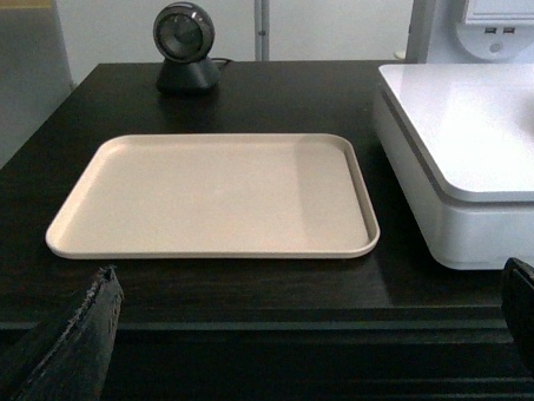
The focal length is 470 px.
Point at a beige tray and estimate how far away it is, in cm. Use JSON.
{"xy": [164, 196], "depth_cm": 49.8}
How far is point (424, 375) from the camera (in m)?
0.383
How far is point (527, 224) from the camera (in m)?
0.352
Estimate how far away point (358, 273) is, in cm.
39.8
